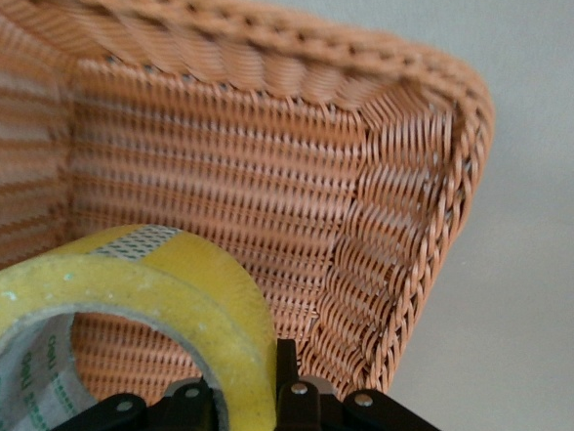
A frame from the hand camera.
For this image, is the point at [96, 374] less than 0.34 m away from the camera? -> yes
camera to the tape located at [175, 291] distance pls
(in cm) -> around 10.7 cm
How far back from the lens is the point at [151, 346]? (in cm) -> around 25.4 cm
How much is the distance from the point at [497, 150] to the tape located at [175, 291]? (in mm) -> around 215 mm
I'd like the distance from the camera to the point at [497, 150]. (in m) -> around 0.235 m
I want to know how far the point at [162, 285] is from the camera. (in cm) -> around 10.6 cm
